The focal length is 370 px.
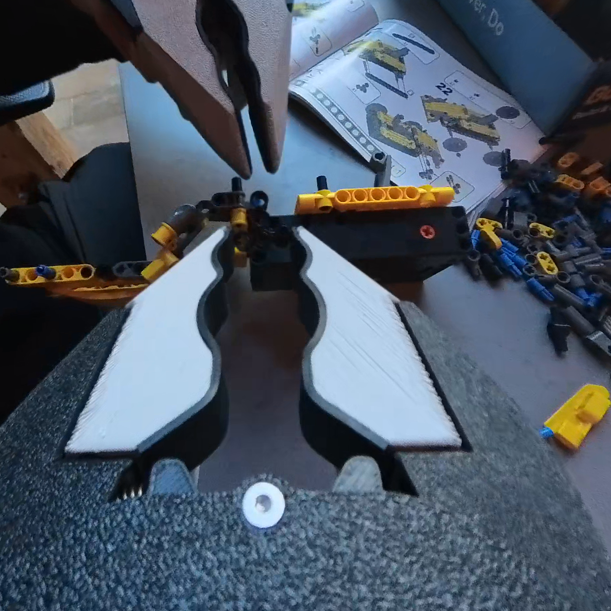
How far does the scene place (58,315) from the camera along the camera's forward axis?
247 millimetres

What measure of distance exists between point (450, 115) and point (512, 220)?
0.328 feet

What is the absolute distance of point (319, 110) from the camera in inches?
10.45

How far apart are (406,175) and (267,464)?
0.20 m

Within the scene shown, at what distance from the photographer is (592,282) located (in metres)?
0.23

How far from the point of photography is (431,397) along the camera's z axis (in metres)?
0.08

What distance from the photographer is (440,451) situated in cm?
6.9

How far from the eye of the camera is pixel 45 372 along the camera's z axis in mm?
224

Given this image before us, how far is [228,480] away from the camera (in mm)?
193

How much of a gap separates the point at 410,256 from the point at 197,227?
0.320 ft

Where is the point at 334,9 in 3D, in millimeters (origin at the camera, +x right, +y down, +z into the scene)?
(25, -262, 304)

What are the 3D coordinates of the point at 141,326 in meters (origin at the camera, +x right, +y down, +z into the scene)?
(-0.039, 0.005, 0.085)

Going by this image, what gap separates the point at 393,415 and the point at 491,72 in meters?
0.34

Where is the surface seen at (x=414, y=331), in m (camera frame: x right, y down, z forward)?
(0.025, 0.005, 0.092)

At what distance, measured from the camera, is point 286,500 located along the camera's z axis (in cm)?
5.5

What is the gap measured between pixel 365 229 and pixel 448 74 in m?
0.21

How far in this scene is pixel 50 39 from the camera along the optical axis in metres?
0.22
